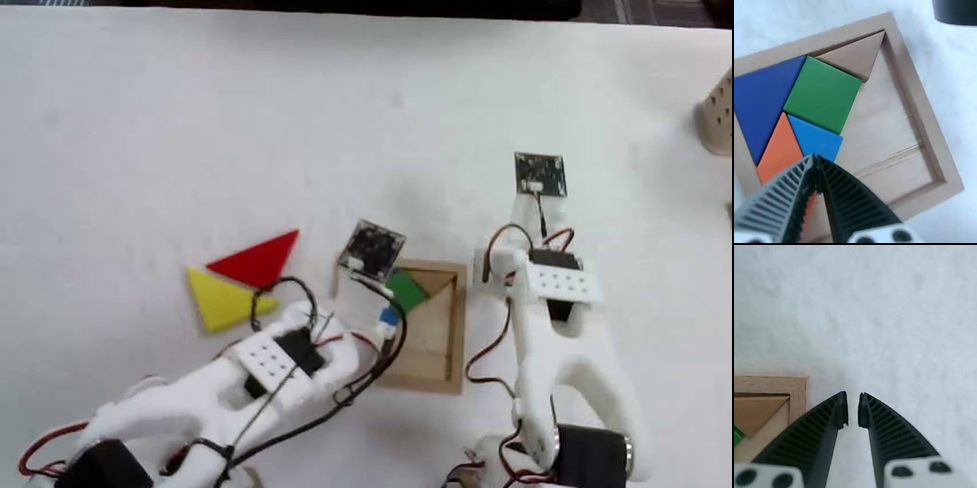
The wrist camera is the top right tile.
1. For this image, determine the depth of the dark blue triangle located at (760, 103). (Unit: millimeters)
132 millimeters
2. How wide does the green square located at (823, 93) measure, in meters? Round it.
0.04 meters
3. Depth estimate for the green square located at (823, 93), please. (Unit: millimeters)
138 millimeters
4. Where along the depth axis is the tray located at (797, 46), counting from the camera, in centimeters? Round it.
14 centimeters
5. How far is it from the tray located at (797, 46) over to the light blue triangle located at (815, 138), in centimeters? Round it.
6 centimeters
